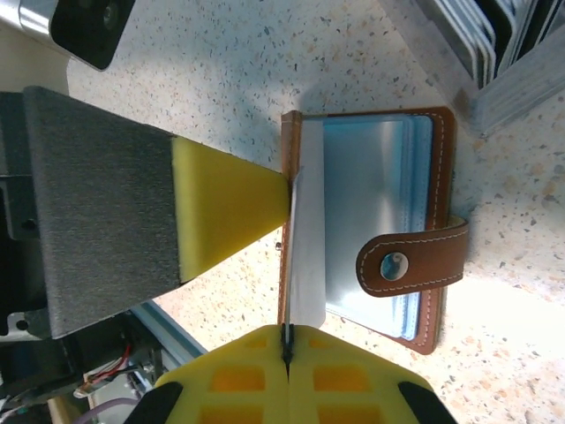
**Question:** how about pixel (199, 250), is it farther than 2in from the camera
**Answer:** yes

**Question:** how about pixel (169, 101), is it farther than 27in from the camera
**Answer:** no

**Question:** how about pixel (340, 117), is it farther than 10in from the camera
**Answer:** no

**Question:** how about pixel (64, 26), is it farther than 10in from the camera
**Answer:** no

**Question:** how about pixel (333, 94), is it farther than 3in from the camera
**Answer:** yes

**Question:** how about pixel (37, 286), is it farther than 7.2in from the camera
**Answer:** no

